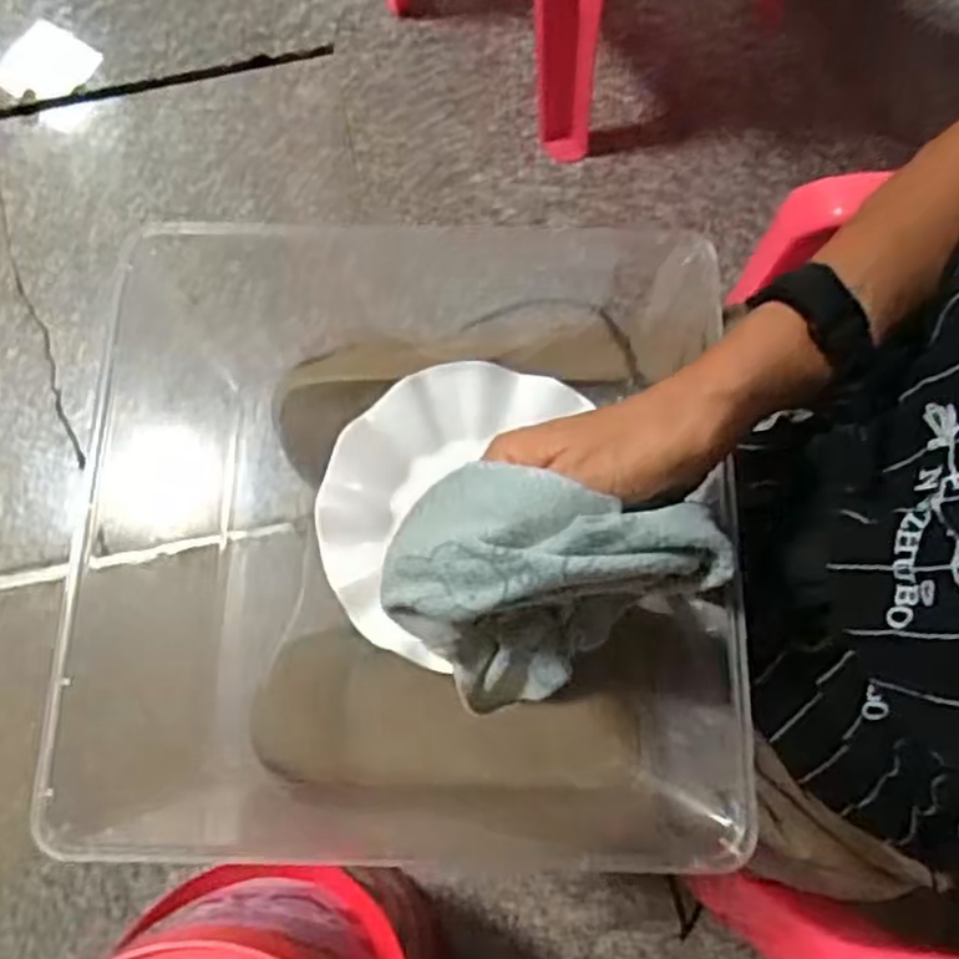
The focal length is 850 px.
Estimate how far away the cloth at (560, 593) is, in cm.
35.6
